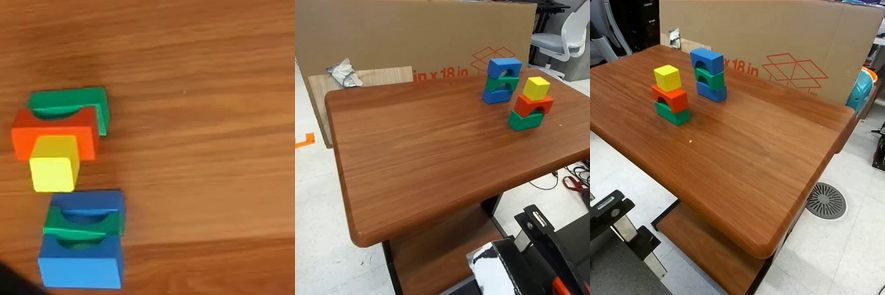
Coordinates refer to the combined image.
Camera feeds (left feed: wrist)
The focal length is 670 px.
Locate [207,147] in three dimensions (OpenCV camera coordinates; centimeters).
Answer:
(4.6, 0.0, 55.5)

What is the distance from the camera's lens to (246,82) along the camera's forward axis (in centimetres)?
52.0

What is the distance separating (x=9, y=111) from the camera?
1.800 feet

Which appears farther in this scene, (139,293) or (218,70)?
(139,293)

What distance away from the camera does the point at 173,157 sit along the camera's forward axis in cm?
56.2

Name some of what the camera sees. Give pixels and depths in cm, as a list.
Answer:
- top blue block [82, 262]: 51.3 cm

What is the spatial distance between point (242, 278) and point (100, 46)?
0.253m

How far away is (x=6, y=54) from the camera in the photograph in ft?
1.700

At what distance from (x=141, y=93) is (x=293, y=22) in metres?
0.122

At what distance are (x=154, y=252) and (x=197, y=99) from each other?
0.533 feet

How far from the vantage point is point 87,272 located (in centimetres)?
51.6

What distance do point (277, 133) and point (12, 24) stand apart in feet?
0.719

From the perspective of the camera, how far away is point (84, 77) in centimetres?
52.6

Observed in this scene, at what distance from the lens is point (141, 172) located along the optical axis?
1.884ft

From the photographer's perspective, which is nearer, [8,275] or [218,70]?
[8,275]

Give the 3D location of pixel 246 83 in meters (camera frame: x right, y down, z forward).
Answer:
(0.071, -0.048, 0.520)

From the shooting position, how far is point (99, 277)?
0.516m
